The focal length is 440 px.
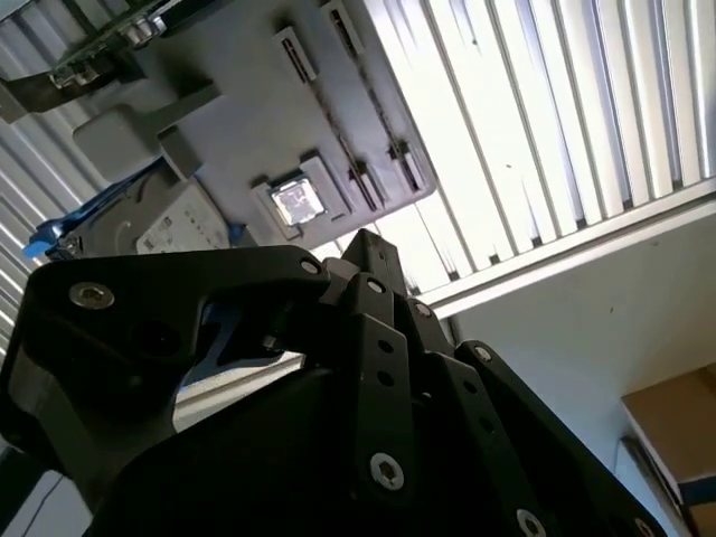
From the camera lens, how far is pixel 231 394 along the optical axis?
49.4 cm

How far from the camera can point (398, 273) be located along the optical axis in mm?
143

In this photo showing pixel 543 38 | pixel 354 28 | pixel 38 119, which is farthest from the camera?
pixel 38 119

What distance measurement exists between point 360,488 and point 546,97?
1.136ft

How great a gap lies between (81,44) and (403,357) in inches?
13.94

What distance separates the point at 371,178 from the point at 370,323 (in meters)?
0.27

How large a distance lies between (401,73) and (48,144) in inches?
11.21

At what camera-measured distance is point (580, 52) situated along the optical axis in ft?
1.03

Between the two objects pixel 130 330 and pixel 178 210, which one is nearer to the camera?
pixel 130 330

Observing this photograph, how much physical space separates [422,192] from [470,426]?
299mm

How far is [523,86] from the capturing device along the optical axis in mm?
328

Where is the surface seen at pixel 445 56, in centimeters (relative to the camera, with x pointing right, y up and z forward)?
(6.4, 15.2, 31.7)

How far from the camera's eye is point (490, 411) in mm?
87

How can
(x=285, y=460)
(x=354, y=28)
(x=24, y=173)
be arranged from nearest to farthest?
1. (x=285, y=460)
2. (x=354, y=28)
3. (x=24, y=173)

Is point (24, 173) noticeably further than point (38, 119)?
Yes

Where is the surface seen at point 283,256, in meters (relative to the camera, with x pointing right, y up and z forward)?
(-0.018, 0.003, 0.110)

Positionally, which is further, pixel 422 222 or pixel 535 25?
pixel 422 222

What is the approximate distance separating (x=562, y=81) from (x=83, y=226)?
0.33 m

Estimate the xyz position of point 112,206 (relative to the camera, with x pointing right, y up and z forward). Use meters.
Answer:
(-0.144, 0.036, 0.259)

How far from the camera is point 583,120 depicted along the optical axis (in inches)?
13.43

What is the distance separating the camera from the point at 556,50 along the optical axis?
0.32 m

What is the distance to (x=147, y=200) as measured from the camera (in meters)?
0.29

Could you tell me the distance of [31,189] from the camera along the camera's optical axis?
1.218 feet
